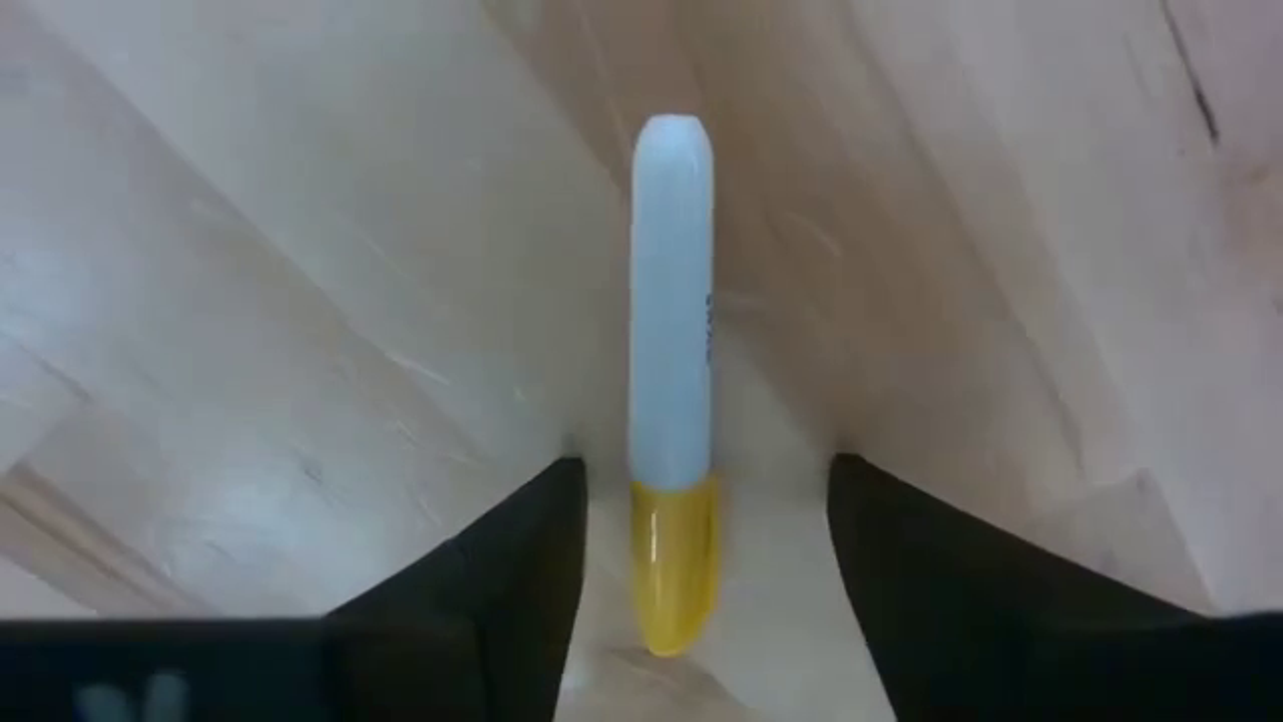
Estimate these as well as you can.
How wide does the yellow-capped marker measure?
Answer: 0.4 in.
